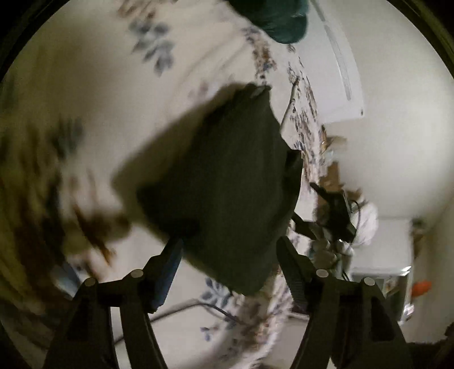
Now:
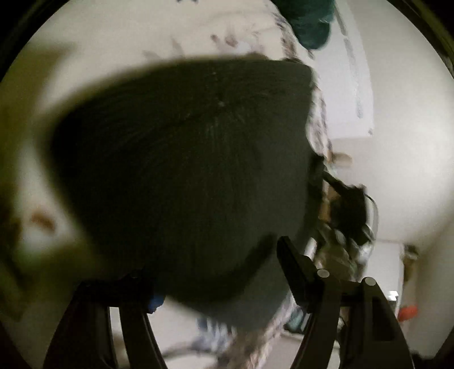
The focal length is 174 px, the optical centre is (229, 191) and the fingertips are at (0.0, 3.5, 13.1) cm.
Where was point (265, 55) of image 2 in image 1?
[235, 82]
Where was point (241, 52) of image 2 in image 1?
[212, 93]
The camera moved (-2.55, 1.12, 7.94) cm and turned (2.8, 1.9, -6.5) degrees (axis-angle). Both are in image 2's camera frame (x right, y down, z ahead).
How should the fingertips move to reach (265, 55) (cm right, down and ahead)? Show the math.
Match in image 1: (235, 82)
Lens distortion: too large to triangulate
Depth by eye ~ 16.5 cm
Right of the camera ~ 4.6 cm
Down from the camera ~ -17.0 cm
Offset = (right, down, depth) - fingertips = (4.6, -17.0, 16.5) - (0.0, 3.5, 13.1) = (4.6, -20.5, 3.4) cm
Would the fingertips close on that exact spot? no
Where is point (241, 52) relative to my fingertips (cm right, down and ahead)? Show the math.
Match in image 1: (212, 93)
Lens distortion: too large to triangulate
Depth by eye ~ 12.2 cm
Right of the camera ~ 1.2 cm
Down from the camera ~ -12.8 cm
Offset = (right, down, depth) - fingertips = (1.2, -12.8, 12.2) - (0.0, 3.5, 13.1) = (1.2, -16.3, -0.9) cm
Would the fingertips close on that exact spot? no
